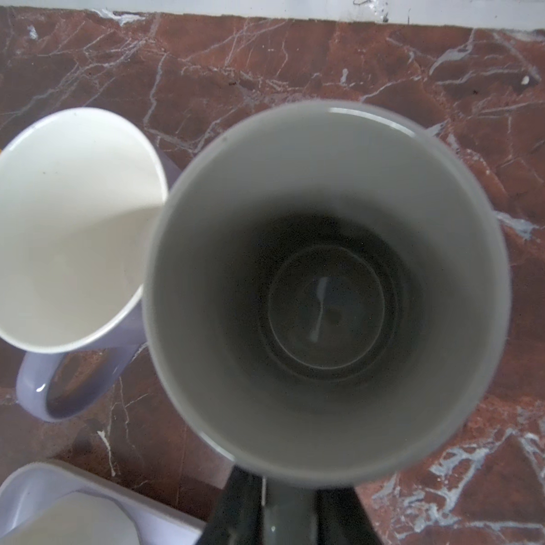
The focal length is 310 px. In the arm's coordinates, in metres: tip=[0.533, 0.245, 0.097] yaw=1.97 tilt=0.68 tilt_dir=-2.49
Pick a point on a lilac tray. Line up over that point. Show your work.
Lilac tray: pixel (38, 483)
Where the gripper would land: (279, 450)
Error right in the picture ≈ -0.167 m
Error up in the picture ≈ -0.051 m
Picture right, in the arm's axes = (cos(yaw), sin(yaw)) = (cos(1.97), sin(1.97)) = (-0.389, 0.921)
Picture up, in the arm's axes = (-sin(yaw), cos(yaw)) = (-0.921, -0.389)
Move = error right × picture right + error up × picture up = -0.167 × (-0.389, 0.921) + (-0.051) × (-0.921, -0.389) = (0.112, -0.134) m
Goal = tip + move = (0.533, 0.245) + (0.112, -0.134) = (0.645, 0.111) m
Length of the move = √(0.112² + (-0.134)²) = 0.175 m
Lined up before moving (within 0.02 m)? 0.175 ≥ 0.02, so no
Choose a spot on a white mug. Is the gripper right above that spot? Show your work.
White mug: pixel (72, 194)
Where the gripper would land: (279, 450)
Error right in the picture ≈ -0.102 m
Error up in the picture ≈ 0.094 m
Picture right, in the arm's axes = (cos(yaw), sin(yaw)) = (cos(1.97), sin(1.97)) = (-0.389, 0.921)
Picture up, in the arm's axes = (-sin(yaw), cos(yaw)) = (-0.921, -0.389)
Move = error right × picture right + error up × picture up = -0.102 × (-0.389, 0.921) + 0.094 × (-0.921, -0.389) = (-0.047, -0.131) m
Goal = tip + move = (0.533, 0.245) + (-0.047, -0.131) = (0.486, 0.114) m
Length of the move = √((-0.047)² + (-0.131)²) = 0.139 m
Lined up (within 0.02 m)? 0.139 ≥ 0.02, so no
